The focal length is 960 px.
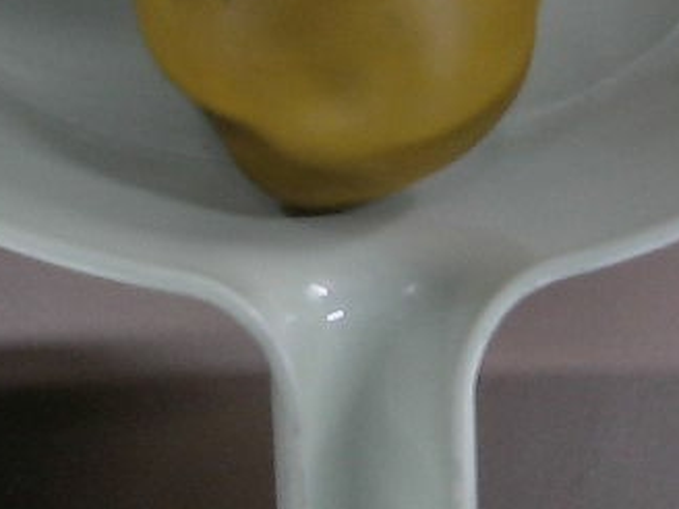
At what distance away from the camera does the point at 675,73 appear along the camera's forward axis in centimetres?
18.3

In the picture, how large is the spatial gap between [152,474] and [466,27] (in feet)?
0.45

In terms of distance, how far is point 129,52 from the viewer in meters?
0.18

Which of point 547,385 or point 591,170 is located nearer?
point 591,170

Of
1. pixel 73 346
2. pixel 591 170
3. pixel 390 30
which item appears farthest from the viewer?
pixel 73 346

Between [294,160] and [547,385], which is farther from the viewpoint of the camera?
[547,385]

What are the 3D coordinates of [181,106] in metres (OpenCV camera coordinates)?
(-0.030, -0.028, 0.185)

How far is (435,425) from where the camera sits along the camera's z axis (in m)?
0.14

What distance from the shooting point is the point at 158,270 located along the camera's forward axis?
0.14 metres

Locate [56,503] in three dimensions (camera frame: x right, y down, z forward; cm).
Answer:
(-6.8, 6.0, 22.7)

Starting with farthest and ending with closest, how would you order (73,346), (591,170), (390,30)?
(73,346)
(591,170)
(390,30)

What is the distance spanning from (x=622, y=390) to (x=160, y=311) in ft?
0.37

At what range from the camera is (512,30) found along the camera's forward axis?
0.15 meters

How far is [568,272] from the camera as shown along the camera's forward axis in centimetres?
14.5

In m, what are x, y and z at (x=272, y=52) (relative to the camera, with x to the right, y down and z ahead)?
(-0.010, -0.030, 0.144)

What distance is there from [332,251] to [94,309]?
8.6 centimetres

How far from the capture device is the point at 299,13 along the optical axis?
140 millimetres

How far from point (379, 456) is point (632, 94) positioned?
87mm

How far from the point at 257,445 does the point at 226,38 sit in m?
0.12

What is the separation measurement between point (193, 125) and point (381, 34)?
5.6 centimetres

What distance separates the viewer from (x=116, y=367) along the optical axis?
0.22 m

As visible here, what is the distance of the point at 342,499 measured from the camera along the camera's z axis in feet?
0.47

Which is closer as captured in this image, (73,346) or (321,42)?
(321,42)
